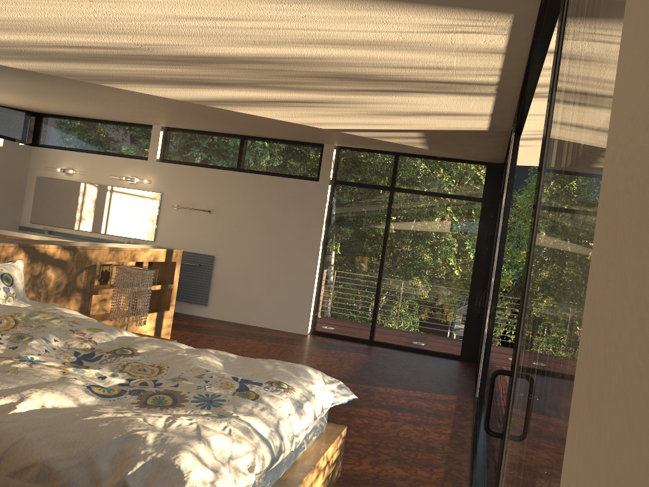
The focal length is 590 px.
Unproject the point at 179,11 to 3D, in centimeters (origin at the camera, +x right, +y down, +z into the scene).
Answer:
(-68, -109, 285)

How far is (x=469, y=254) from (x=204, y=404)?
551 centimetres

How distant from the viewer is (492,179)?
23.7ft

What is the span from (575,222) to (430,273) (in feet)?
22.0

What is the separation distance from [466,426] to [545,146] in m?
3.50

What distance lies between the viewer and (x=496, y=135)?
18.3ft

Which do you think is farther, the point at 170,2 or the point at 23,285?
the point at 23,285

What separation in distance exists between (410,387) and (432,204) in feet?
8.87

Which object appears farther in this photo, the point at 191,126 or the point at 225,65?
the point at 191,126

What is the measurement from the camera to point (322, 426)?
303cm

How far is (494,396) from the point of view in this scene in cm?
551

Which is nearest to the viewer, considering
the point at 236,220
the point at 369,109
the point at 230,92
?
the point at 230,92

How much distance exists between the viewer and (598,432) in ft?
1.12

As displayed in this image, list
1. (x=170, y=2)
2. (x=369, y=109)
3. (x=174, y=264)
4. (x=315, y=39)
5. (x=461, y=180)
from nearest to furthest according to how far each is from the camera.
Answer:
(x=170, y=2), (x=315, y=39), (x=369, y=109), (x=174, y=264), (x=461, y=180)

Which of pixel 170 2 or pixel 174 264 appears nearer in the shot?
pixel 170 2

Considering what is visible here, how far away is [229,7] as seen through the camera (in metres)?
2.78

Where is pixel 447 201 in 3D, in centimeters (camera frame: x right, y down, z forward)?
(154, -53, 736)

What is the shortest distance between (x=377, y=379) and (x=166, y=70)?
338 cm

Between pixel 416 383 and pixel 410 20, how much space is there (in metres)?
3.73

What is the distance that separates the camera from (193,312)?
26.6 ft

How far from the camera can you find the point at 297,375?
2903mm

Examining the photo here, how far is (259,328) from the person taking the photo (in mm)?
7695

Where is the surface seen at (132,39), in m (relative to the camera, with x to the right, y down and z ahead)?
(-1.01, -1.08, 3.21)
